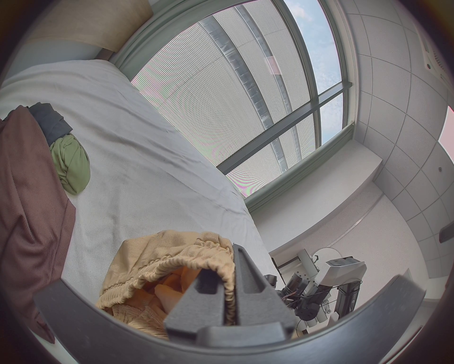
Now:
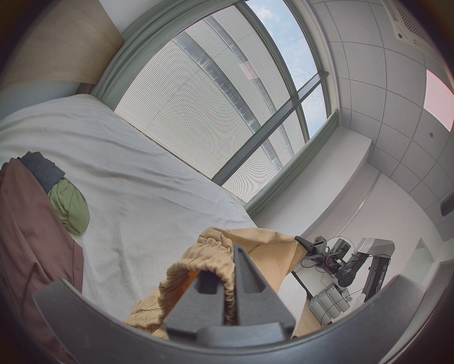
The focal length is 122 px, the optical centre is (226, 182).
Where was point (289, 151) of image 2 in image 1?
[297, 154]
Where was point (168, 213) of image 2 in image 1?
[170, 189]
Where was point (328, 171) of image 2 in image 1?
[332, 181]
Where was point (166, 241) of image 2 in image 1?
[164, 217]
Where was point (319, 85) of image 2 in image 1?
[341, 94]
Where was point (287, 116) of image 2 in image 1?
[302, 119]
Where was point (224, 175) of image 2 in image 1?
[228, 165]
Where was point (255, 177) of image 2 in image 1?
[258, 174]
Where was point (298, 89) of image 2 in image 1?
[319, 93]
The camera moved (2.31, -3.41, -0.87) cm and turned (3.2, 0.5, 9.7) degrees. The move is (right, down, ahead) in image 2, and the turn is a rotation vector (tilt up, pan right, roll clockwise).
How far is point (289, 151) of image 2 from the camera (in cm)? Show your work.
Same point in image 1: (297, 154)
Lens distortion: too large to triangulate
Depth by eye ≈ 180.9 cm
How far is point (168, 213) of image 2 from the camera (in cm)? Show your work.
Same point in image 1: (170, 189)
Lens distortion: too large to triangulate
Depth by eye ≈ 45.9 cm
